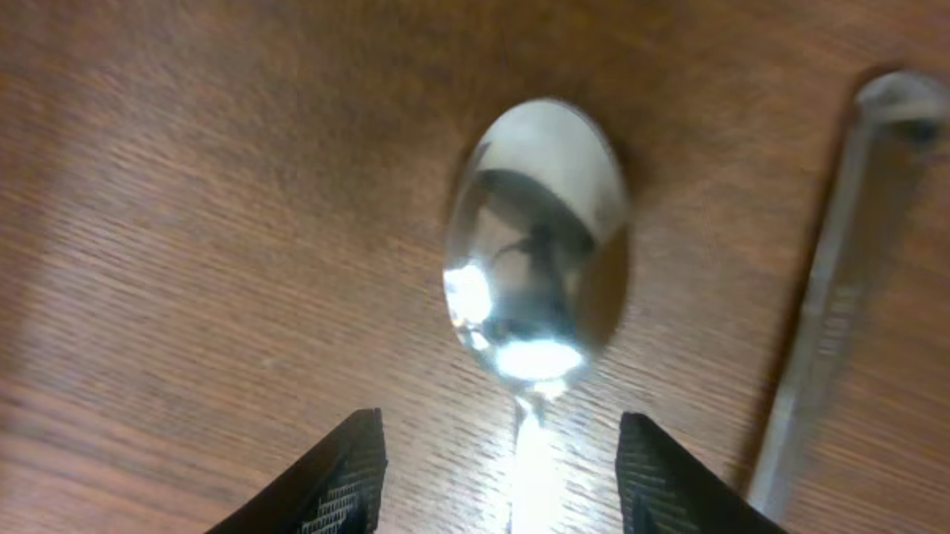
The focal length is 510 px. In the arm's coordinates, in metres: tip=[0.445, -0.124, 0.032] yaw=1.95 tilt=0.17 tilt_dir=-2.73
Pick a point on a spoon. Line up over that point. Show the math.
Spoon: pixel (536, 266)
Going straight down, the gripper lands at: (495, 377)
Offset right in the picture ≈ 0.009 m
Offset up in the picture ≈ 0.027 m
Picture right, in the arm's axes = (cos(yaw), sin(yaw)) = (cos(1.95), sin(1.95)) = (-0.370, 0.929)
Picture up, in the arm's axes = (-sin(yaw), cos(yaw)) = (-0.929, -0.370)
Move = offset right · picture right + offset up · picture up = 0.009 · (-0.370, 0.929) + 0.027 · (-0.929, -0.370) = (-0.028, -0.002) m
Goal = tip + move = (0.445, -0.124) + (-0.028, -0.002) = (0.417, -0.126) m
Length of the move = √((-0.028)² + (-0.002)²) = 0.028 m
Already lined up (within 0.02 m)? 0.028 ≥ 0.02, so no
